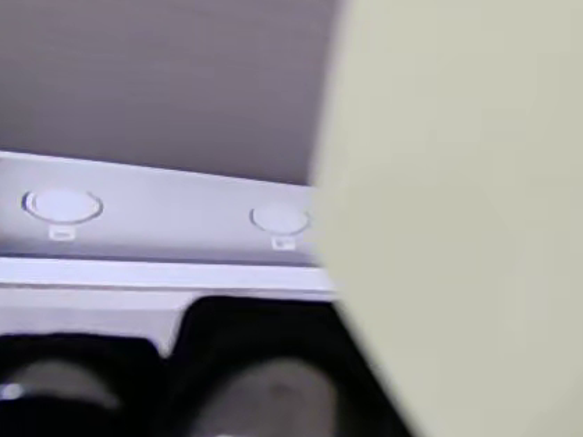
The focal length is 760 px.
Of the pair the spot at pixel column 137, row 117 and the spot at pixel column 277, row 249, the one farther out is the spot at pixel column 277, row 249.
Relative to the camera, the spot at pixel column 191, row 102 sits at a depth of 302 millimetres.
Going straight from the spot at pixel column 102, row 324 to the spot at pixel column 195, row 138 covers 91 millimetres.
